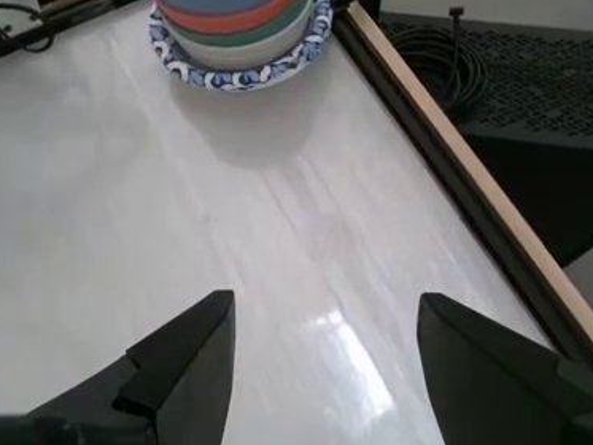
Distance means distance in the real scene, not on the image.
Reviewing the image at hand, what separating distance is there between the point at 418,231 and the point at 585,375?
1.329 feet

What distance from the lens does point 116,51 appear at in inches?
22.33

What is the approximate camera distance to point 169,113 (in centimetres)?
53.1

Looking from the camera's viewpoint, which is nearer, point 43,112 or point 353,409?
point 353,409

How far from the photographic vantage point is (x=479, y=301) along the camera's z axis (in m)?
0.44

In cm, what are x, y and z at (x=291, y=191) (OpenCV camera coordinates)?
(-0.5, -2.9, 48.9)

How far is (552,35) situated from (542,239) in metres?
0.41

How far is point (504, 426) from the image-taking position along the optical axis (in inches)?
2.85

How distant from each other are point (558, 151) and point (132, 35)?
647 mm

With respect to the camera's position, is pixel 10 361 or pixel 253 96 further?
pixel 253 96

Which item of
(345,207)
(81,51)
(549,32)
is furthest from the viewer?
(549,32)

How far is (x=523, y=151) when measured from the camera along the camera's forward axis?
0.83 metres

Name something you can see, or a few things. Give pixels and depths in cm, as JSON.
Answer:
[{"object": "black box", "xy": [557, 97], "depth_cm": 83.1}]

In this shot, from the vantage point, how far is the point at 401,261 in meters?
0.46

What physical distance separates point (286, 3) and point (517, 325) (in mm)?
338

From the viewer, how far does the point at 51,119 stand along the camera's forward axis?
530 mm

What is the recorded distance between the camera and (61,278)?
1.503 feet

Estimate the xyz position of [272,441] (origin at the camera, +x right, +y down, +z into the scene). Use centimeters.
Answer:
(-1.9, 17.1, 39.9)
